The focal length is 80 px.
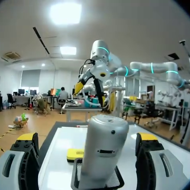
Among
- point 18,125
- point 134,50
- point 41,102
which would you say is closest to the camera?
point 18,125

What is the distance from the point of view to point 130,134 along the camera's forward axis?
438 millimetres

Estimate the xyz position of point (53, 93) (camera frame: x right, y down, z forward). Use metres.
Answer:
(-2.390, -0.071, 4.404)

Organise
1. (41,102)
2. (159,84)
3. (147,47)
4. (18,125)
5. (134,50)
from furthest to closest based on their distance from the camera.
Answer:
(159,84), (41,102), (134,50), (147,47), (18,125)

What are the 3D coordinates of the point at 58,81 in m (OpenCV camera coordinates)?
(-2.195, -0.835, 4.627)

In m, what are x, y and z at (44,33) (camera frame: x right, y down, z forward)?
(-1.348, -1.738, 1.522)

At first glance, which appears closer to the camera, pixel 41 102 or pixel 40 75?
pixel 41 102

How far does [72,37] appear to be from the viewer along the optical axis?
198.5 centimetres

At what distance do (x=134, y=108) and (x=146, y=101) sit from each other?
6.614ft

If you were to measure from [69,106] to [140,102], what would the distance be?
3.677 meters

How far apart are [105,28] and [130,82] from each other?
12.163ft

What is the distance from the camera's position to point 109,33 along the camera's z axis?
5.950 ft

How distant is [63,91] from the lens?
374.7 cm

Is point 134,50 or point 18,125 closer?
point 18,125

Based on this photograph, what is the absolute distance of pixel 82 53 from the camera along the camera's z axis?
10.455ft

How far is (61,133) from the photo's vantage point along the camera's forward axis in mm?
402

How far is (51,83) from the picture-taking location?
450.4cm

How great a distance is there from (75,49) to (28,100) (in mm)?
4053

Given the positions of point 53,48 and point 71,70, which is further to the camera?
point 71,70

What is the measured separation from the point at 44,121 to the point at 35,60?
292.7 centimetres

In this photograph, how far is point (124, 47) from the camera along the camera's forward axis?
2.443 metres

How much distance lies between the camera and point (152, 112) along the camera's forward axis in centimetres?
255.7

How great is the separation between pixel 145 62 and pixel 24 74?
6.900m
